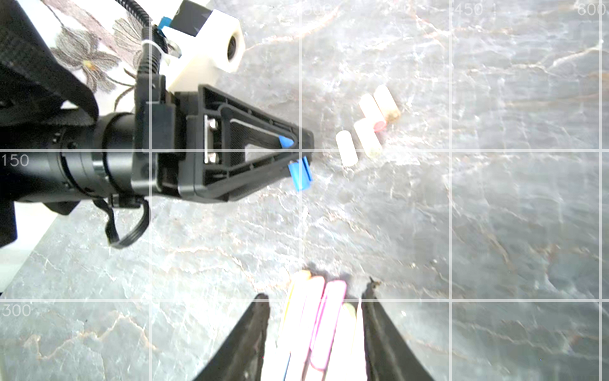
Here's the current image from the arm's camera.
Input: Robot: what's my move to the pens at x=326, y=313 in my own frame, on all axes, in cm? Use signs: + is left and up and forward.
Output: -1.2, -7.3, +4.8
